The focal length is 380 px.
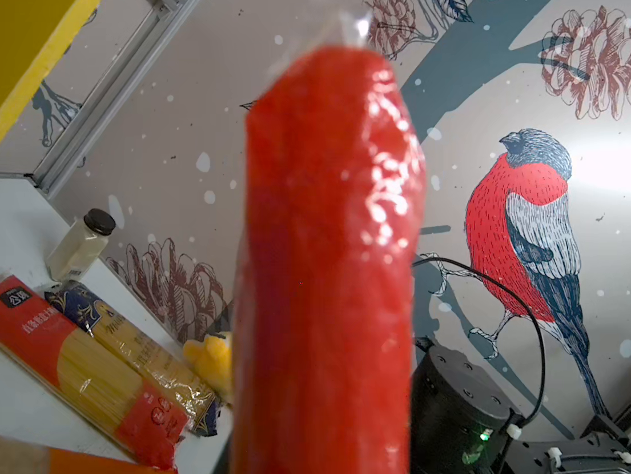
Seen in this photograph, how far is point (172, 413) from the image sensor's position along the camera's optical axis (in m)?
0.514

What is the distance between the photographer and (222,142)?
27.39 inches

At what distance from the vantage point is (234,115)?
68.6cm

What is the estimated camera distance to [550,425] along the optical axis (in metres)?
0.685

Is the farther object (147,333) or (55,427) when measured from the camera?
(147,333)

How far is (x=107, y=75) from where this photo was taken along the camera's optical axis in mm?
687

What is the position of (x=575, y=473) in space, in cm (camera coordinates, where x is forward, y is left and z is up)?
(35.9, -22.3, -18.7)

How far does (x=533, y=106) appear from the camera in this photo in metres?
0.612

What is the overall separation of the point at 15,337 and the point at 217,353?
257mm

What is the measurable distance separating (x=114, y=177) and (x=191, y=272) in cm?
23.4

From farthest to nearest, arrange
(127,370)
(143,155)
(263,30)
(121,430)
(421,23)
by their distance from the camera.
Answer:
(143,155), (263,30), (421,23), (127,370), (121,430)

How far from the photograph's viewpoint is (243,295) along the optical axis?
66 millimetres

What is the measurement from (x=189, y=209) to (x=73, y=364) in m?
0.329

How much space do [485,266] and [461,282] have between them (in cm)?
4.7

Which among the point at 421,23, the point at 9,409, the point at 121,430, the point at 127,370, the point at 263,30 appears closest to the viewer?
the point at 9,409

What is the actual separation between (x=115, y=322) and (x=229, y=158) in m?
0.313

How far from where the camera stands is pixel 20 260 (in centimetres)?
54.3

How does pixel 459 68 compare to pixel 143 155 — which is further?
pixel 143 155

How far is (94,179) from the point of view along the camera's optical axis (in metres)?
0.747

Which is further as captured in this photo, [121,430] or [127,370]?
[127,370]

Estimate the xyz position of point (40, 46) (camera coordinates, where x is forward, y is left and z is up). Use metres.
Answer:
(0.151, 0.116, 0.075)

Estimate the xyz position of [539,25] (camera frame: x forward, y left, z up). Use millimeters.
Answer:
(592, -357, 318)

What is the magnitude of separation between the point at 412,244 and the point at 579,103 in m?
0.700
